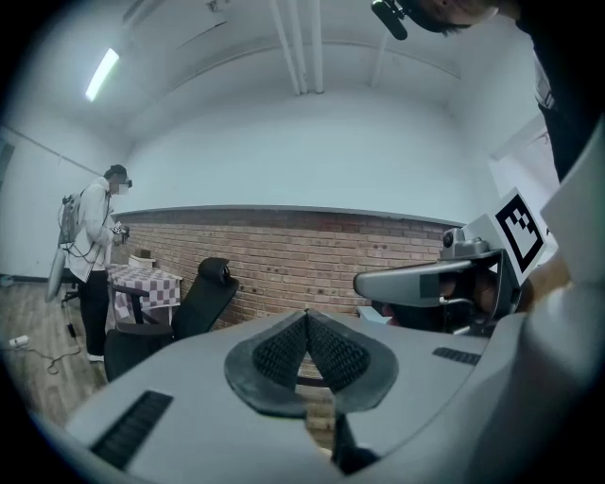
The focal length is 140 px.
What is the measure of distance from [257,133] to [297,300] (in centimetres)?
149.5

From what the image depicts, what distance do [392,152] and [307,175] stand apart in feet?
2.43

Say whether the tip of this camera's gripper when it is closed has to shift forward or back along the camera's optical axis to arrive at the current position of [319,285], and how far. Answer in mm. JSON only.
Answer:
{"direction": "forward", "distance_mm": 902}

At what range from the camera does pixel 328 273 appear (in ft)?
3.34

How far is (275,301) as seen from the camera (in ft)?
3.38

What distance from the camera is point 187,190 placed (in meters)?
1.14

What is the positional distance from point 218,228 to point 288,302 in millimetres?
881

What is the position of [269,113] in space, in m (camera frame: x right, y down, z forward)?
(-0.334, -1.276, 1.153)

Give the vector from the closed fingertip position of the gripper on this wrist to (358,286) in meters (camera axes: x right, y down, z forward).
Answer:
(0.047, -0.007, 0.021)

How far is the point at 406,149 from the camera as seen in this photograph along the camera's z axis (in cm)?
94.2

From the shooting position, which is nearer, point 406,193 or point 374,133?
point 406,193

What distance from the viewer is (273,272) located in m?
1.06

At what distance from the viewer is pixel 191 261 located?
3.836 ft

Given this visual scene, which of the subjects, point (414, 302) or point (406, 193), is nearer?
point (414, 302)

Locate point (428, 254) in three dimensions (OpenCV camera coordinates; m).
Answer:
(1.019, 0.122, 0.938)

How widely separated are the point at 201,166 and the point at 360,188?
4.830 feet

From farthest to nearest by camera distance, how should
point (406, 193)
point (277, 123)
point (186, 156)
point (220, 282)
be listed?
point (186, 156)
point (277, 123)
point (406, 193)
point (220, 282)

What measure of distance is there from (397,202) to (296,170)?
77.8 cm

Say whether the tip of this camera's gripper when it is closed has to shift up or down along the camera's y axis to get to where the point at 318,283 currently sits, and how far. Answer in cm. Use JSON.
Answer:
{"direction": "down", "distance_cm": 26.4}

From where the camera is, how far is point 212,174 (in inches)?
44.09

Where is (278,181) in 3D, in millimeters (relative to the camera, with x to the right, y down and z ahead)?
(-184, -434, 1021)

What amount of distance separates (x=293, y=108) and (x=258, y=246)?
139.4 cm

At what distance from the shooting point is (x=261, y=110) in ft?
3.87

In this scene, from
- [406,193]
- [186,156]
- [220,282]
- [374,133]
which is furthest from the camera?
[186,156]

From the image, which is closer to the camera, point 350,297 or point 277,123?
point 350,297

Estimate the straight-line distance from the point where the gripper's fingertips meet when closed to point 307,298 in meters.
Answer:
0.97

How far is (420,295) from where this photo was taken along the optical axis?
9.4 cm
